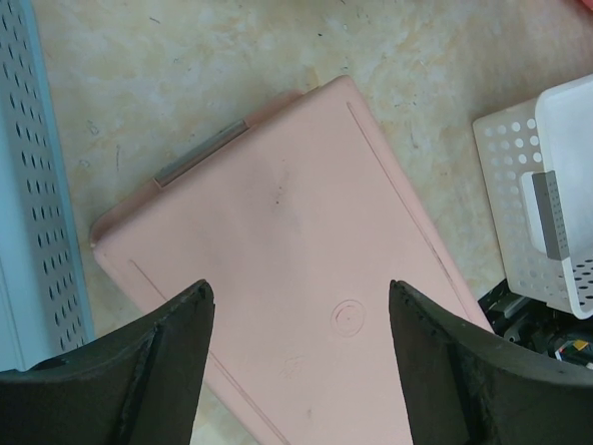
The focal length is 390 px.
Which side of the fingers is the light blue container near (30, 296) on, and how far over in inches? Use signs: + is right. -5.4
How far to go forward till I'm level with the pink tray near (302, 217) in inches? 3.4
